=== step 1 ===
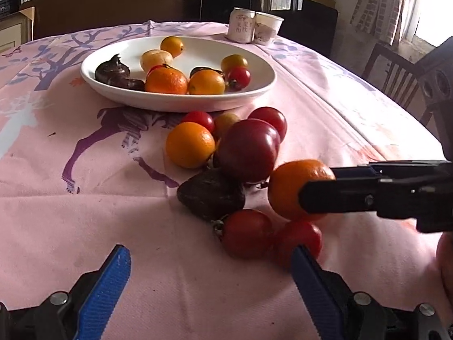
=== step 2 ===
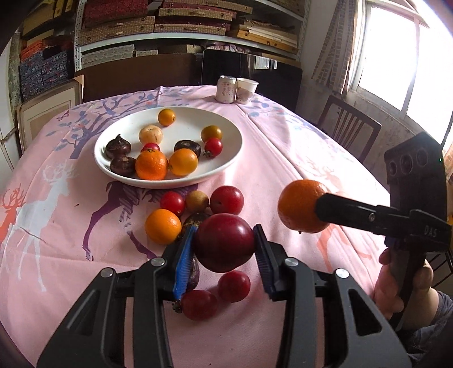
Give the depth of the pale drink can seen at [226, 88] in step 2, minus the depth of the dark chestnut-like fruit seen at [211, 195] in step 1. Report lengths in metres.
0.351 metres
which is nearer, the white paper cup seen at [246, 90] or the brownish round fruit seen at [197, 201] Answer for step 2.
the brownish round fruit
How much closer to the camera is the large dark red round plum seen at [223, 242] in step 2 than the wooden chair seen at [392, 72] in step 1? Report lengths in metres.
0.639 metres
